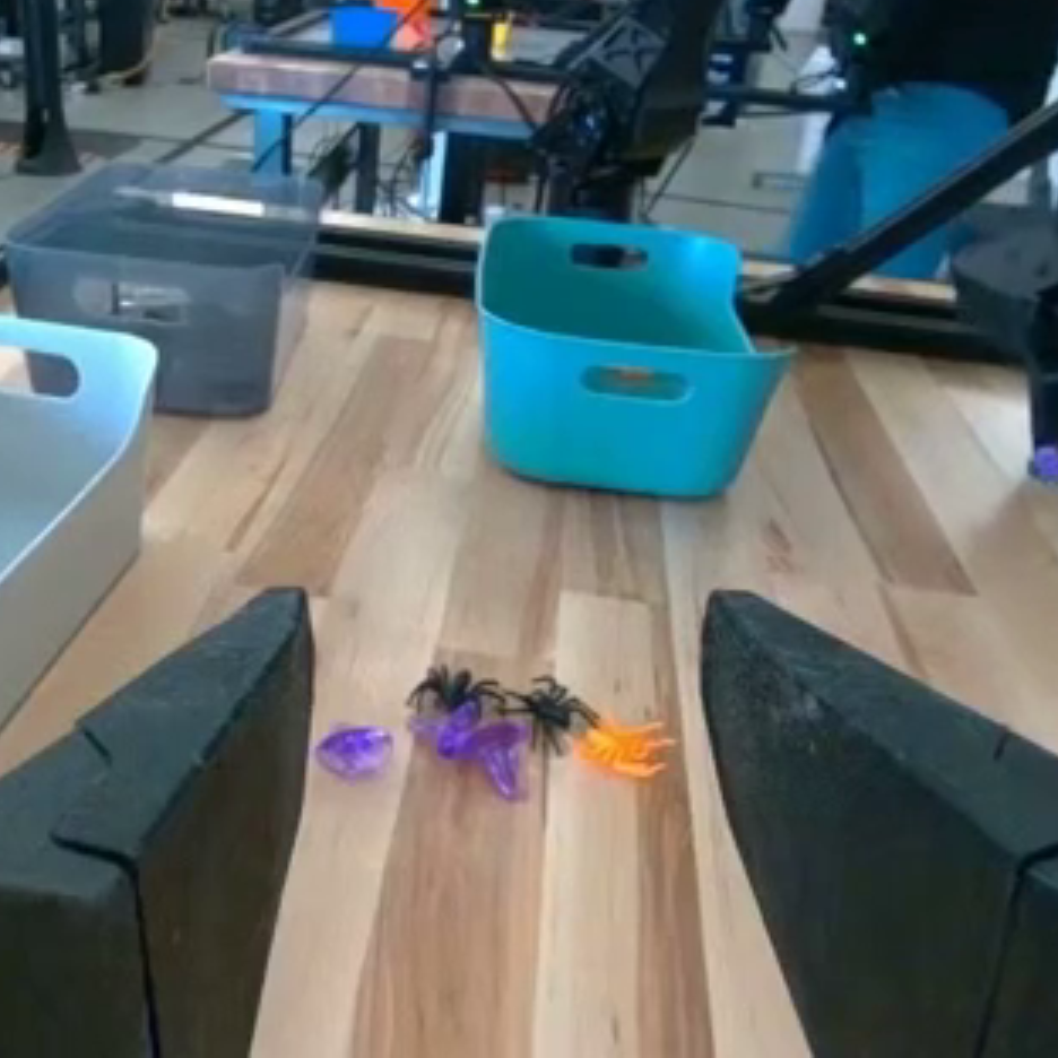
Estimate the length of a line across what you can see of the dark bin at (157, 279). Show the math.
Actual size ≈ 13.7 cm
Edge pixels: (5, 260), (293, 305)
Apparent size = √((293 - 5)² + (305 - 260)²) = 291 px
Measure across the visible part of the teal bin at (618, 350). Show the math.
Actual size ≈ 13.0 cm
Edge pixels: (483, 343), (783, 373)
Apparent size = √((783 - 483)² + (373 - 343)²) = 301 px
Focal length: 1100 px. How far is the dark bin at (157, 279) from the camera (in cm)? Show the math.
Depth = focal length × actual size / apparent size = 1100 × 13.7 / 291 = 51.8 cm
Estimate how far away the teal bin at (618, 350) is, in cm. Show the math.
Depth = focal length × actual size / apparent size = 1100 × 13.0 / 301 = 47.5 cm
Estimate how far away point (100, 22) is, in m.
4.752
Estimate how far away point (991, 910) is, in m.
0.062
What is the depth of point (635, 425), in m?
0.488
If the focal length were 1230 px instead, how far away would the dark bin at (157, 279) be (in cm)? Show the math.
Depth = focal length × actual size / apparent size = 1230 × 13.7 / 291 = 57.9 cm
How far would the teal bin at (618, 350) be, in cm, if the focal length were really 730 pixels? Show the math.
Depth = focal length × actual size / apparent size = 730 × 13.0 / 301 = 31.5 cm
